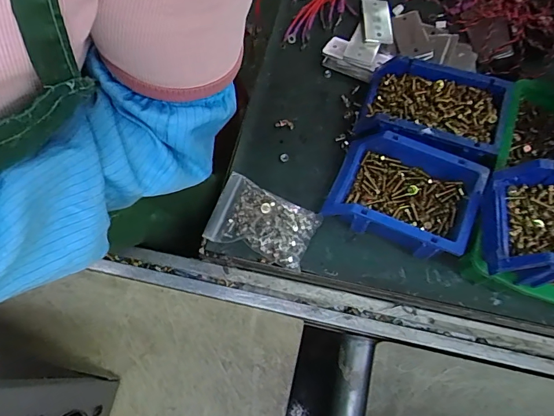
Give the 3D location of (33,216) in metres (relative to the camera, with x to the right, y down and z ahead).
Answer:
(-0.135, 0.005, 0.230)

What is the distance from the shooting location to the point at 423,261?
0.49 metres

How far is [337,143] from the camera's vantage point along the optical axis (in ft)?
1.77

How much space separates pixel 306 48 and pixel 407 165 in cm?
23.9

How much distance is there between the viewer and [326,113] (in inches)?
22.30

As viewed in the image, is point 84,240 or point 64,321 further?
point 64,321

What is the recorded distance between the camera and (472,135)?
47.6cm

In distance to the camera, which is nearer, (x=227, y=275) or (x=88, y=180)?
(x=88, y=180)

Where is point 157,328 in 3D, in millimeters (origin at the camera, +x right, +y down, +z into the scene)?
(-142, 144, 496)

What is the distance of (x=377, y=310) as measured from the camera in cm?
49.1

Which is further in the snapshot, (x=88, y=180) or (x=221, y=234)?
(x=221, y=234)

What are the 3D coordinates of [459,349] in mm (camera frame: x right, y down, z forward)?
(209, 162, 476)

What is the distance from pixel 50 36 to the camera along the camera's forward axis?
0.16 meters

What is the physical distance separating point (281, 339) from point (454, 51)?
0.45m

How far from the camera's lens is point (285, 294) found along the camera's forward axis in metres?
0.50

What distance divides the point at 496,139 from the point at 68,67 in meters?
0.43

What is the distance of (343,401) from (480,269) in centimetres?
21.7

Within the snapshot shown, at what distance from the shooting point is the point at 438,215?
1.537ft

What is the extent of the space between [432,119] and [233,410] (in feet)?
1.31

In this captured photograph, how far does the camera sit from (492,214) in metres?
0.42

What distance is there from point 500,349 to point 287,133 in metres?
0.36
